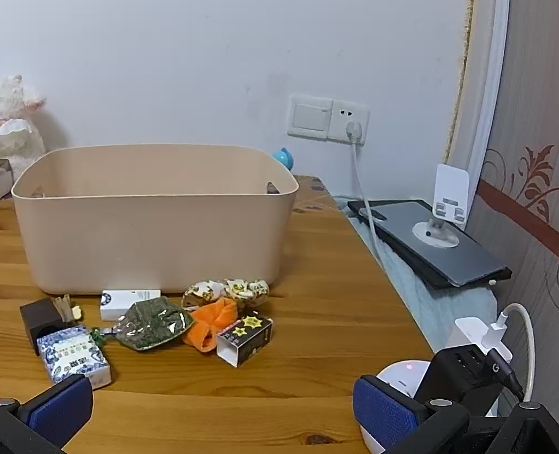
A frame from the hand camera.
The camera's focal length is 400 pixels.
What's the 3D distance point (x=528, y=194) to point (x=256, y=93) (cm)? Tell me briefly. Measured in 3D, the distance from point (x=528, y=194) to point (x=256, y=93) is 58.8 cm.
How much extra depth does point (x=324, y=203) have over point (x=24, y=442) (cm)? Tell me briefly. How much farther point (x=324, y=203) is than point (x=24, y=442) from the camera: 68.2 cm.
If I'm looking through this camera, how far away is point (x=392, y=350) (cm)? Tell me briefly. Measured from the camera, point (x=392, y=350) is 38.5 cm away.
